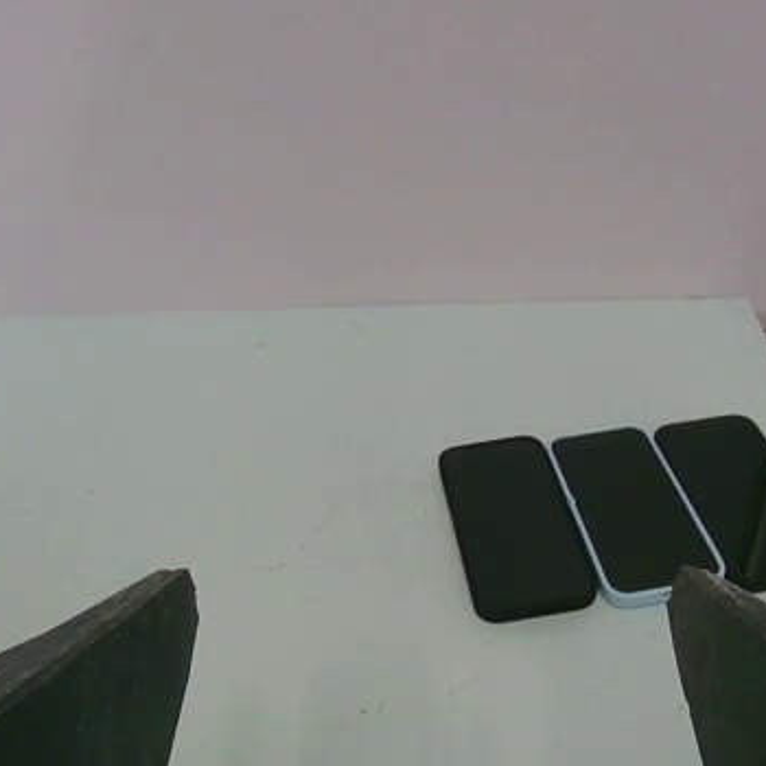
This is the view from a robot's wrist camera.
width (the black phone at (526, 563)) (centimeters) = 7.5
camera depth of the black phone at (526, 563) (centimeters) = 52.4
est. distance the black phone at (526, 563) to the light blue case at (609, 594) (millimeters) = 53
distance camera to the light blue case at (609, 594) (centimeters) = 50.6
